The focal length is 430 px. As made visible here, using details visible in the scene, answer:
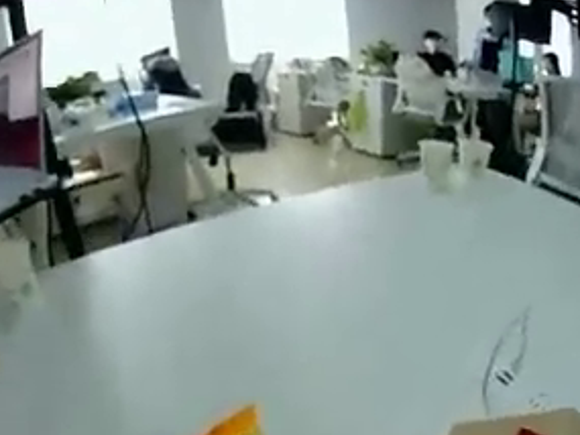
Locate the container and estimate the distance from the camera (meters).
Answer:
(495,427), 0.261 meters

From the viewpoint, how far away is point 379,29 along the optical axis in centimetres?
541.9

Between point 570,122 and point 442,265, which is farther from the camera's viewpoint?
point 570,122

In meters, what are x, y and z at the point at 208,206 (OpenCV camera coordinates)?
(-0.479, -0.072, 2.544)

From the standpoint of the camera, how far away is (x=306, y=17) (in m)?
5.003

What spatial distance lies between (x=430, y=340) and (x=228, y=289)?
232 millimetres

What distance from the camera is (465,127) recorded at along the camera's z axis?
11.921ft

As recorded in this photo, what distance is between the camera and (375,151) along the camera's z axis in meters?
3.896

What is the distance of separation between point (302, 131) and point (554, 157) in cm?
315.9

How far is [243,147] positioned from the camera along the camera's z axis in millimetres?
2319

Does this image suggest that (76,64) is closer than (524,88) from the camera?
No

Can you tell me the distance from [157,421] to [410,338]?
9.75 inches

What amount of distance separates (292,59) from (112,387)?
4.895 m

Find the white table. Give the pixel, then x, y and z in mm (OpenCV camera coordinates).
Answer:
(342, 299), at (58, 88, 462)

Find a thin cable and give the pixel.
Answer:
[491, 373]

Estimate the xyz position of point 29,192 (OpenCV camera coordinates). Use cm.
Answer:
(-38.0, -5.5, 55.9)

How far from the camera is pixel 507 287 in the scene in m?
0.485

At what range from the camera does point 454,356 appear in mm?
372

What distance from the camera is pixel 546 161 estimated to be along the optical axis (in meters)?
1.778

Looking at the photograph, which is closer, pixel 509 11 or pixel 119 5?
pixel 509 11
